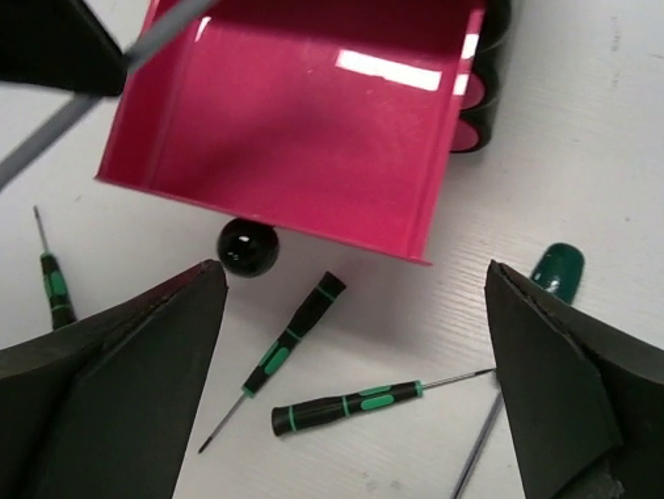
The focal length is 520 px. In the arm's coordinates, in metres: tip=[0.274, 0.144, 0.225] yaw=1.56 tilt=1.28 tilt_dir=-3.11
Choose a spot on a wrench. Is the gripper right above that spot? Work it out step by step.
Wrench: pixel (151, 41)
Where the gripper would land: (408, 361)
Gap right in the image ≈ -0.080 m
Gap up in the image ≈ 0.091 m
Image right, in the arm's axes = (cos(yaw), sin(yaw)) = (cos(1.56), sin(1.56)) = (0.011, 1.000)
Image up, in the arm's axes = (-sin(yaw), cos(yaw)) = (-1.000, 0.011)
Move = gap right * image right + gap up * image up = -0.080 * (0.011, 1.000) + 0.091 * (-1.000, 0.011) = (-0.092, -0.079) m
Goal = tip + move = (0.274, 0.144) + (-0.092, -0.079) = (0.182, 0.065) m
Length of the move = sqrt((-0.092)^2 + (-0.079)^2) = 0.121 m
Lined up (within 0.02 m)? 0.121 >= 0.02, so no
